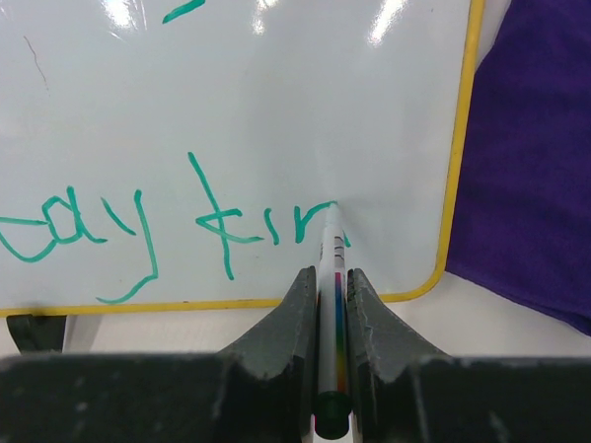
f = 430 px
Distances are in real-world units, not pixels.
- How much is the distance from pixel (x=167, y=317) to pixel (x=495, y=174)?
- 0.246 m
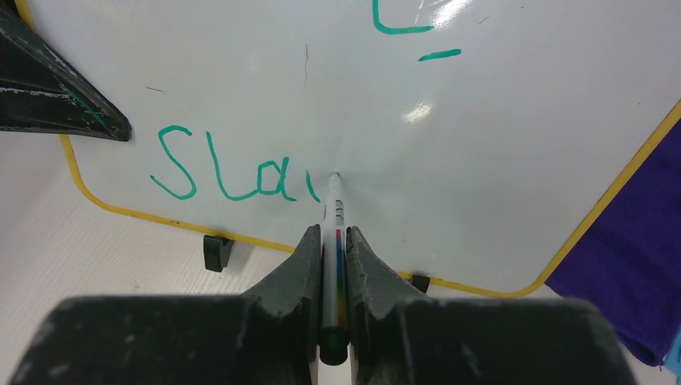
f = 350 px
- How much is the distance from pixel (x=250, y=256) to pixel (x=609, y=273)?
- 0.297 m
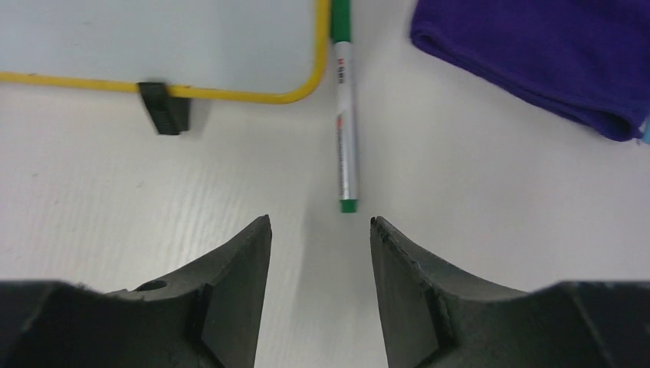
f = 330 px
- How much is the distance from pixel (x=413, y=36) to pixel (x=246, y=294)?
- 0.171 m
